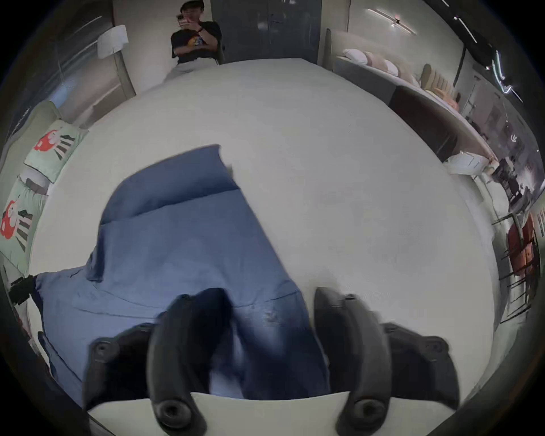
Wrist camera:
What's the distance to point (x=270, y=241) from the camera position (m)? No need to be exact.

Approx. 0.13 metres.

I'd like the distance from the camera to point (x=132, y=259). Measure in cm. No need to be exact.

Approx. 11 centimetres.

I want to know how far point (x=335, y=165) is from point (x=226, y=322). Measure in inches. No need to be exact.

Approx. 7 inches.

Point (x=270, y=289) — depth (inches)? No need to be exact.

Approx. 4 inches.

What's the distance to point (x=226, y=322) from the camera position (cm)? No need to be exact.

Approx. 9 centimetres.

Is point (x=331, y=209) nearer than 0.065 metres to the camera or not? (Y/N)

N.

